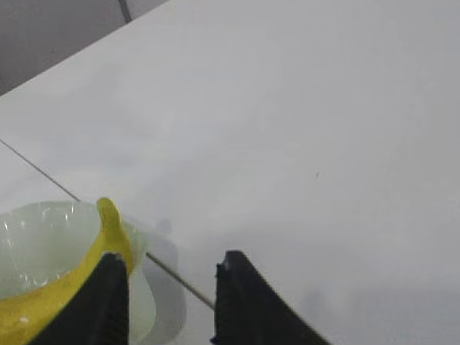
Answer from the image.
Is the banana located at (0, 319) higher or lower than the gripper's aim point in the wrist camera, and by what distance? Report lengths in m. In the gripper frame, the vertical correction needed to align with the banana located at (0, 319) is 0.196m down.
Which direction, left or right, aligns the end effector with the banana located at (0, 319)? Relative to the gripper, the banana located at (0, 319) is on the left.
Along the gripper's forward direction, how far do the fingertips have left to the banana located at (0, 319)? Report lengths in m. Measured along the approach axis, the fingertips are short of the banana located at (0, 319) by 0.205m.
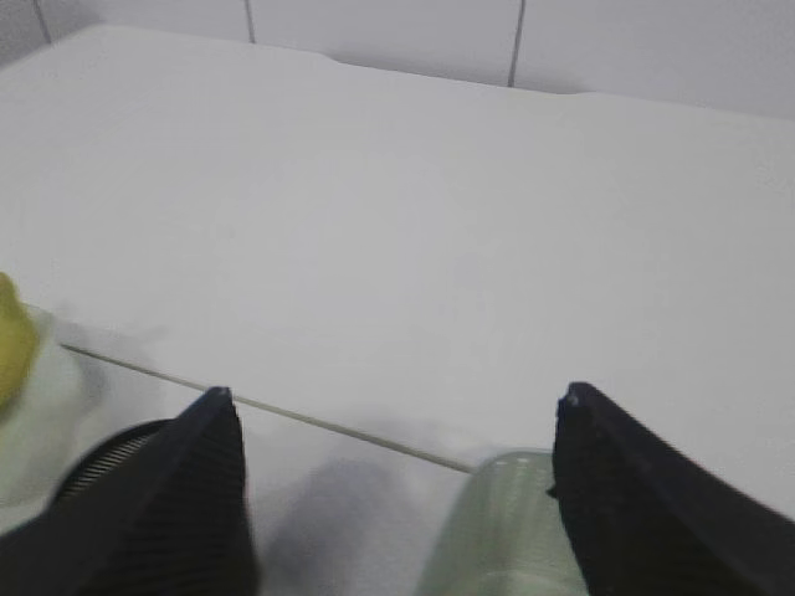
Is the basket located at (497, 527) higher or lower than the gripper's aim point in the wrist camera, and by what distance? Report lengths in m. In the gripper frame, the vertical correction needed to align with the basket located at (497, 527) is 0.193m down.
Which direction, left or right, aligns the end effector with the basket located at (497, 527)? Relative to the gripper, the basket located at (497, 527) is on the right.
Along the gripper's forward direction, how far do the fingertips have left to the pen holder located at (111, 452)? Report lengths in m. Measured along the approach axis, the fingertips are short of the pen holder located at (111, 452) by 0.135m.
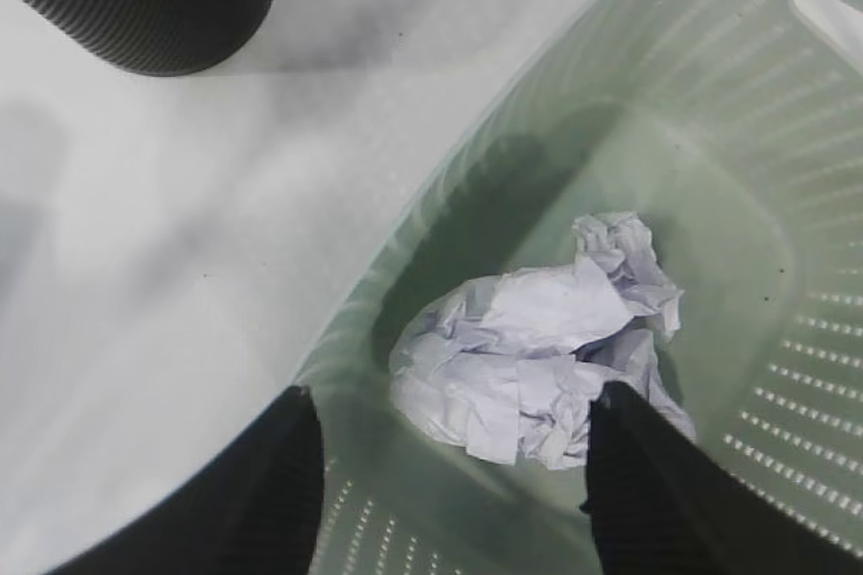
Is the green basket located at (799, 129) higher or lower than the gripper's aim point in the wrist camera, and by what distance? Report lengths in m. In the gripper frame, the vertical correction needed to align with the green basket is 0.015m up.
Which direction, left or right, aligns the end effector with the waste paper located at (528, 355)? Relative to the gripper, the waste paper is on the right.
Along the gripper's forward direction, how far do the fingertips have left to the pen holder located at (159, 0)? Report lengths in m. Measured along the approach axis, the fingertips are short of the pen holder by 0.108m.
